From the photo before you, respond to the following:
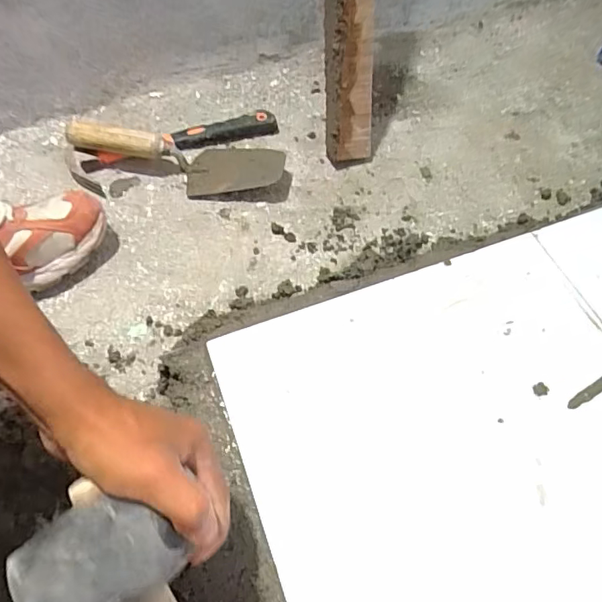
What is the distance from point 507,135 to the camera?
2.399 feet

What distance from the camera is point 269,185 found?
63.8cm

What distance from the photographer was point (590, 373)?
0.495m

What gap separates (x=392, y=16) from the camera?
82.7cm

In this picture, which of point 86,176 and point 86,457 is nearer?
point 86,457

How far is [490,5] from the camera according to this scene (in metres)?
0.866

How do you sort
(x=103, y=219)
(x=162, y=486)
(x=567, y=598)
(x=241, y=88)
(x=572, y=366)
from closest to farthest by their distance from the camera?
(x=162, y=486) < (x=567, y=598) < (x=572, y=366) < (x=103, y=219) < (x=241, y=88)

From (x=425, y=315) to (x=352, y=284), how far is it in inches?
3.56

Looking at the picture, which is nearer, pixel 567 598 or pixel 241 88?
pixel 567 598

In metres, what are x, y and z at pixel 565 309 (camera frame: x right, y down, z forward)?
(0.289, 0.009, 0.534)

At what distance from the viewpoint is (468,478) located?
0.450 m

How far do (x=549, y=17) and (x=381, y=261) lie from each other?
2.204 ft

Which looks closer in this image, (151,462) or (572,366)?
(151,462)

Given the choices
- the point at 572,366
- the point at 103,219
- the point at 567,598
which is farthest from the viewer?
the point at 103,219

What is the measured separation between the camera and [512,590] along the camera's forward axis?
406 millimetres

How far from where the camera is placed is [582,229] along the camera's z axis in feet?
1.947

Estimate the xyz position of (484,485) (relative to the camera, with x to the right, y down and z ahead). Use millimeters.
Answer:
(166, 166, 445)

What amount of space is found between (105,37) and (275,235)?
360mm

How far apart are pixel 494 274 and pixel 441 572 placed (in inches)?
12.25

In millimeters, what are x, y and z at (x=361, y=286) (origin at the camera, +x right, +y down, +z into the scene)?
(69, -17, 557)

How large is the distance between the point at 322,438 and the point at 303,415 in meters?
0.029

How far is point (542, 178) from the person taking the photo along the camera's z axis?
68.7 cm

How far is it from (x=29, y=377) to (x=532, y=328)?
1.529 ft
